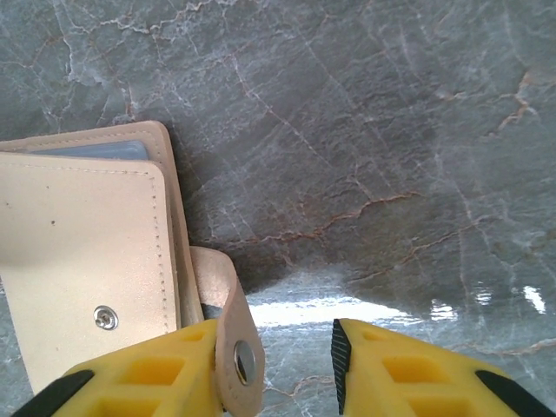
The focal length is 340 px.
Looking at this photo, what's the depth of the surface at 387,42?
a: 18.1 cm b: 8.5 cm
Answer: b: 8.5 cm
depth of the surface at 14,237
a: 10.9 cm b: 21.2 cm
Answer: a: 10.9 cm
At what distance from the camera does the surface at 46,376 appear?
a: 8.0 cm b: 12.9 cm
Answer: b: 12.9 cm
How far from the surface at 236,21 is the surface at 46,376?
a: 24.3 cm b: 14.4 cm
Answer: b: 14.4 cm
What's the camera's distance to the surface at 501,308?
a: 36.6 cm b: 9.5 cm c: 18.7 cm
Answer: b: 9.5 cm
